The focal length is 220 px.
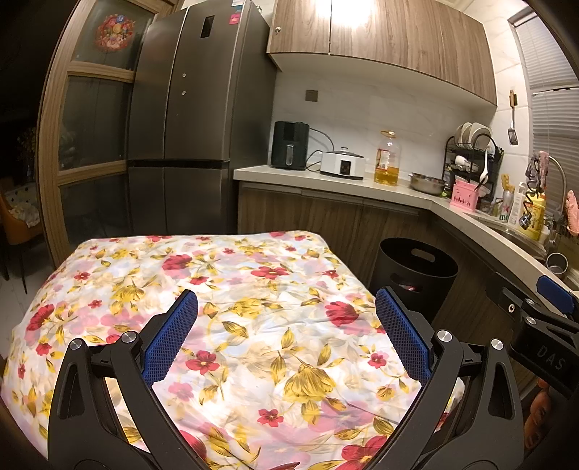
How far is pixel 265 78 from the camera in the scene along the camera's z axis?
1136 mm

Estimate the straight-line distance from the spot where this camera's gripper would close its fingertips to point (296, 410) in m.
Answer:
0.194

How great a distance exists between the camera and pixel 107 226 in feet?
3.426

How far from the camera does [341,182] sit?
953 millimetres

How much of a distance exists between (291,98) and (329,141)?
42.6 centimetres

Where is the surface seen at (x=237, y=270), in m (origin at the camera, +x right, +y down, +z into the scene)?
(-0.106, 0.087, 0.459)

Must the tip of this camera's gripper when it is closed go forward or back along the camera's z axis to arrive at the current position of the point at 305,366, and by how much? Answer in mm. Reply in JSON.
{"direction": "forward", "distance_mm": 130}

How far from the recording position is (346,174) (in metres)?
1.160

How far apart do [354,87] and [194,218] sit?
1338mm

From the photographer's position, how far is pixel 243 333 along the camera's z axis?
0.299 meters

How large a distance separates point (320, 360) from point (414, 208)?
0.905 meters

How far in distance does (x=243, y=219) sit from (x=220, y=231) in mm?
149

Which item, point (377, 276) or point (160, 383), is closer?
point (160, 383)

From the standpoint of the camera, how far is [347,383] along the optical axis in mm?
237

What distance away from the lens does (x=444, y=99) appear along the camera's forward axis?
1.084 metres

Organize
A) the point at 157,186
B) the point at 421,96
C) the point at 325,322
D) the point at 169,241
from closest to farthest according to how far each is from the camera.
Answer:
the point at 325,322 → the point at 169,241 → the point at 157,186 → the point at 421,96

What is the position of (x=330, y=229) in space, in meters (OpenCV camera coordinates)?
(0.207, -0.004, 1.045)

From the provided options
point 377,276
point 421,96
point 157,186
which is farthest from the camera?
point 421,96

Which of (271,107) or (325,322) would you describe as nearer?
(325,322)

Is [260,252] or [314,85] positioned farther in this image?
[314,85]

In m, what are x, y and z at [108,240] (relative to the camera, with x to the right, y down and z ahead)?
(-0.527, 0.031, 0.492)

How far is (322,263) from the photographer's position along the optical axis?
56.1 cm

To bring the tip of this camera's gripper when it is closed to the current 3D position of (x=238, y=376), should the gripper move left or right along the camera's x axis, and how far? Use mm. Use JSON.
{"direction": "left", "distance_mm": 61}

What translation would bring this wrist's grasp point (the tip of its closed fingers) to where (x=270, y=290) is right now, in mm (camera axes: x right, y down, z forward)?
(-30, 78, 275)

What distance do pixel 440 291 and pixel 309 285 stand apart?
0.958 feet

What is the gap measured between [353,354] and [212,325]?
217 millimetres

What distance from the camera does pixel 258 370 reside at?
24.3 cm
